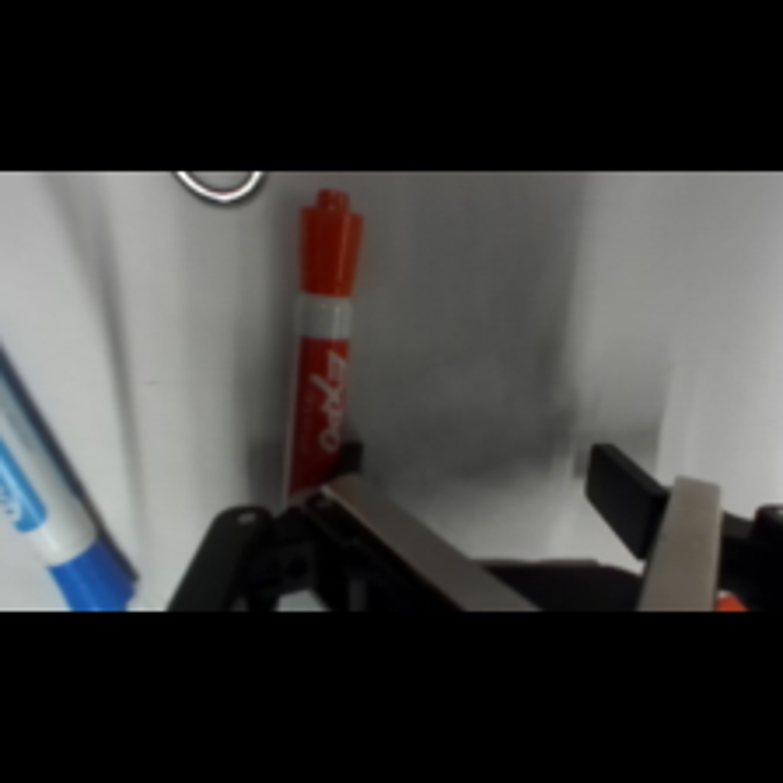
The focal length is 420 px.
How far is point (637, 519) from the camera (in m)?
0.118
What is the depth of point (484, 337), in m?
0.144
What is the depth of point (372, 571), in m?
0.089
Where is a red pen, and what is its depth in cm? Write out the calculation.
Position in the image: (333, 232)
Edges: (298, 346), (347, 349)
Span in pixels = sqrt((347 - 298)^2 + (349 - 346)^2) = 49 px
True span ≈ 1.5 cm
Distance from the camera = focal length * true span / span in pixels = 420 * 1.5 / 49 = 12.9 cm
